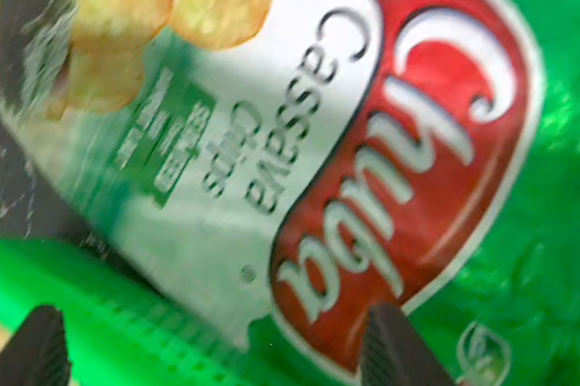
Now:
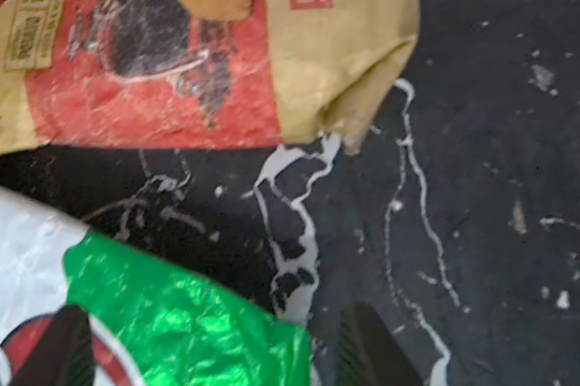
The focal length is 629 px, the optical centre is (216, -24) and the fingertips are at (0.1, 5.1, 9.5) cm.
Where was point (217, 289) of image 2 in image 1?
out of view
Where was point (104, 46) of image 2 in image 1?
out of view
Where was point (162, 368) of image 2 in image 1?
[563, 47]
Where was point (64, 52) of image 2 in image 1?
out of view
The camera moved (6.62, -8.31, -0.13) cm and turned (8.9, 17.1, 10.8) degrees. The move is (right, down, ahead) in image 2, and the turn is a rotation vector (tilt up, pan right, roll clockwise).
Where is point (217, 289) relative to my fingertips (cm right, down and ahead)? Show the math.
Same point in image 1: out of view, so can't triangulate
Depth by eye ≈ 20.5 cm
Right of the camera ≈ 0.1 cm
Down from the camera ≈ 9.5 cm
Offset = (right, down, depth) - fingertips = (0.1, 9.5, 20.5) - (0.1, 5.1, 9.5) = (0.0, 4.4, 11.0) cm
Between the fingers? no
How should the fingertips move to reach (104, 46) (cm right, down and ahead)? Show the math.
Same point in image 1: out of view, so can't triangulate
Depth by eye ≈ 21.4 cm
Right of the camera ≈ -3.8 cm
Down from the camera ≈ 2.2 cm
Offset = (right, down, depth) - fingertips = (-3.8, 2.2, 21.4) - (0.1, 5.1, 9.5) = (-3.9, -2.9, 11.9) cm
Between the fingers? no
